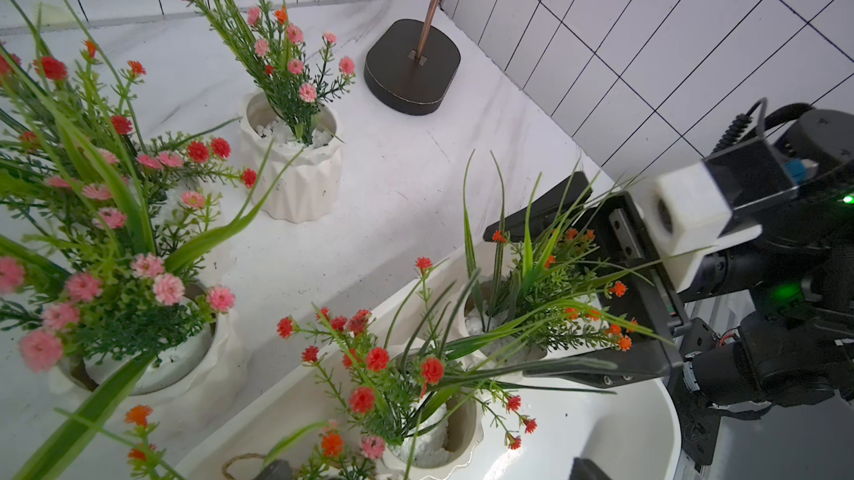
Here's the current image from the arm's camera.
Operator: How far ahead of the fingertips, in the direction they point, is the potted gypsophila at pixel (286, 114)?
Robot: About 22.8 centimetres along the axis.
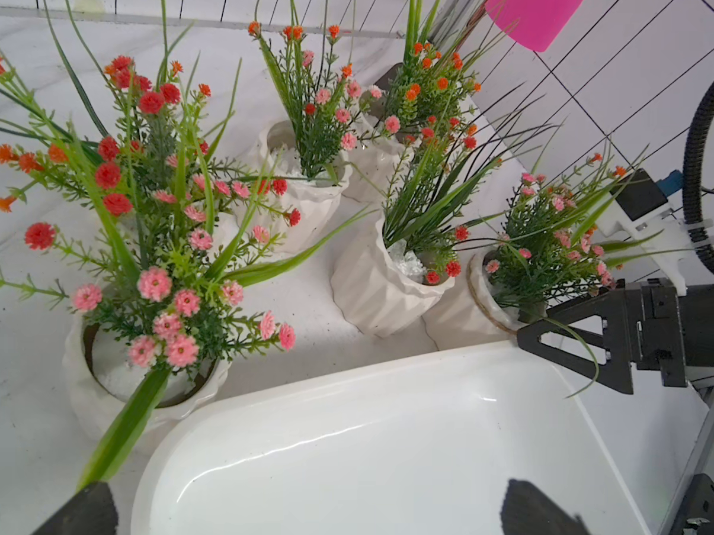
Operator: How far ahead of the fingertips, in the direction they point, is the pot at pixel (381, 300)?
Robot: About 22.2 centimetres along the axis.
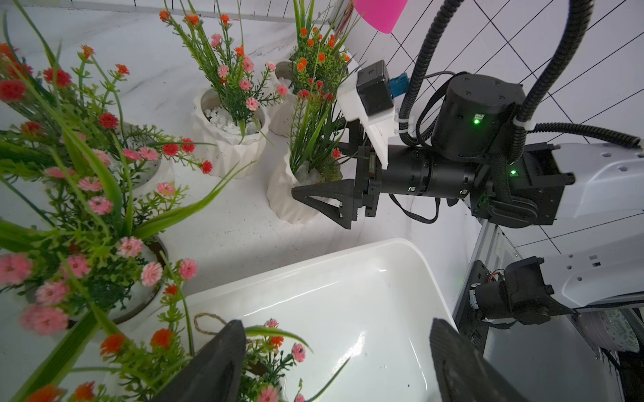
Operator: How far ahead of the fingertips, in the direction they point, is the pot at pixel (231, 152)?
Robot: About 20.2 centimetres along the axis.
